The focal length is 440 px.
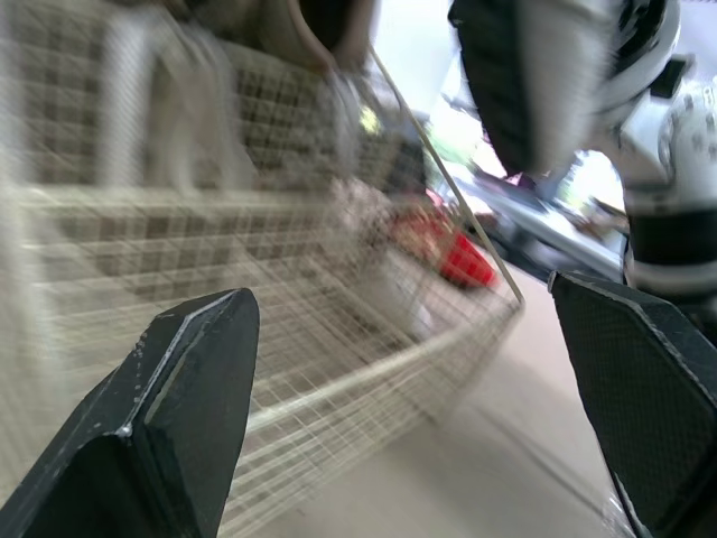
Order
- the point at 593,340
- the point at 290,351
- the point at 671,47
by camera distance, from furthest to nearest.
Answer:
the point at 290,351 → the point at 671,47 → the point at 593,340

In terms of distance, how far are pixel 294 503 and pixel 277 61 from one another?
0.22 m

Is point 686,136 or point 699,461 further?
point 686,136

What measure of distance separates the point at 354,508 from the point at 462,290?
0.33m

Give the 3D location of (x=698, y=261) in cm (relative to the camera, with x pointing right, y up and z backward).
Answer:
(18.6, 0.2, -24.2)

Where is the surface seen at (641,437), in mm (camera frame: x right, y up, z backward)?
(44, -27, -68)

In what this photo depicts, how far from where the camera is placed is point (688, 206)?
23.3 cm

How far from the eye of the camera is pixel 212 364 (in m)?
0.07

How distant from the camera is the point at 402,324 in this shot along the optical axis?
40.0 centimetres

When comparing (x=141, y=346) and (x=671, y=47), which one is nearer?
(x=141, y=346)

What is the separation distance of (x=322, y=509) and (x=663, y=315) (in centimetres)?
19.6

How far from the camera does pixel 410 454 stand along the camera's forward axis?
0.888 feet

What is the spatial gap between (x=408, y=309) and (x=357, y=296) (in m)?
0.05

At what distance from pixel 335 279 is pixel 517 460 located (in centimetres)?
21.2

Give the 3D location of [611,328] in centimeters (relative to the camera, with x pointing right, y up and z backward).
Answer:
(4.4, -1.1, -7.7)

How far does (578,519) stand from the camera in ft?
0.89

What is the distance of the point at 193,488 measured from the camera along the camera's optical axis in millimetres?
63

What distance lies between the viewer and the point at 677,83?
20.0 cm

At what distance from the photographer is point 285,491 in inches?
8.51

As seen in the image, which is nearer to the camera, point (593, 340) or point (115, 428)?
point (115, 428)

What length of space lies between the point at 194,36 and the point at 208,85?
0.78 inches

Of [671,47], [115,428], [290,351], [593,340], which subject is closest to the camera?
[115,428]

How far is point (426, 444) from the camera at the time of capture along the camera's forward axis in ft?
0.93
